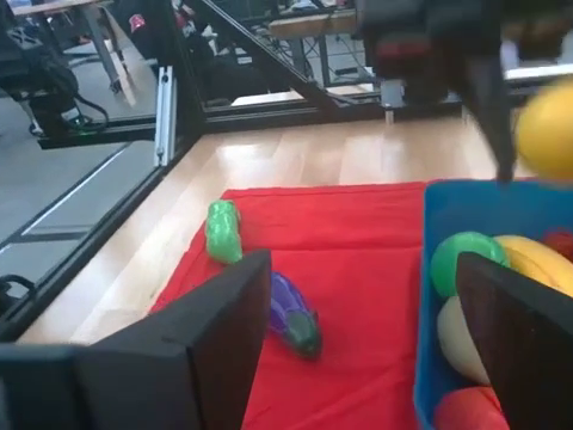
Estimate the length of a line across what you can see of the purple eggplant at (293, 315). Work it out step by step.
Actual span ≈ 2.5 cm
Edge pixels: (275, 330), (306, 306)
Apparent span = sqrt((306 - 275)^2 + (330 - 306)^2) = 39 px
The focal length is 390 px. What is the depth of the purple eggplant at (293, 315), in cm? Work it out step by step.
Distance = focal length * actual span / apparent span = 390 * 2.5 / 39 = 25.0 cm
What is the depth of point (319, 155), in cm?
49.3
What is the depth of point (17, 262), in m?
1.778
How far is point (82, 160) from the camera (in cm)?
284.6
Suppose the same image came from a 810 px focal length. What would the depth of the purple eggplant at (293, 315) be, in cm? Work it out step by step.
Distance = focal length * actual span / apparent span = 810 * 2.5 / 39 = 51.9 cm
